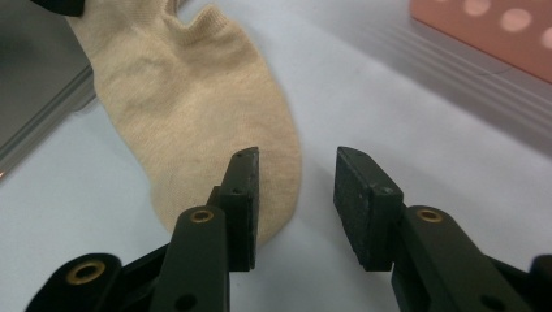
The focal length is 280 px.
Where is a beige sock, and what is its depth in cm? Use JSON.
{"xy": [189, 91], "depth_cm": 13.9}
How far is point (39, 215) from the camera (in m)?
0.14
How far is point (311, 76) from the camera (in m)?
0.14
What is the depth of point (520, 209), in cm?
10.6
